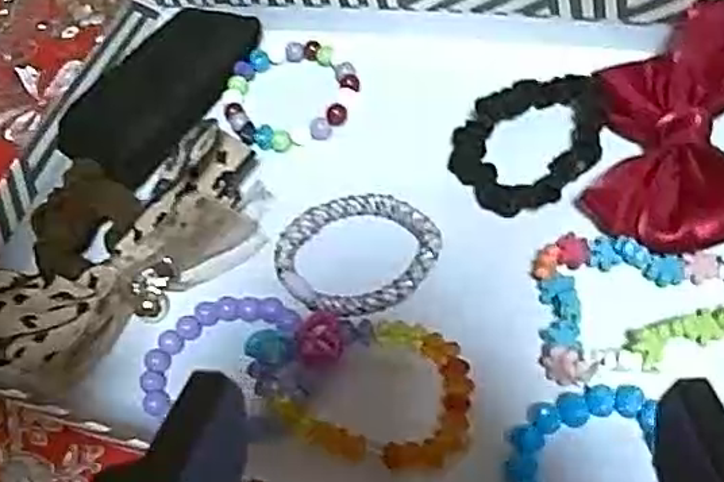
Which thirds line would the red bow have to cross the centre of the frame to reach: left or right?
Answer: left
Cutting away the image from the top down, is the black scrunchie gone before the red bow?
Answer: yes
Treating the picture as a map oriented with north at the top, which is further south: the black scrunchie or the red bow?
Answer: the red bow
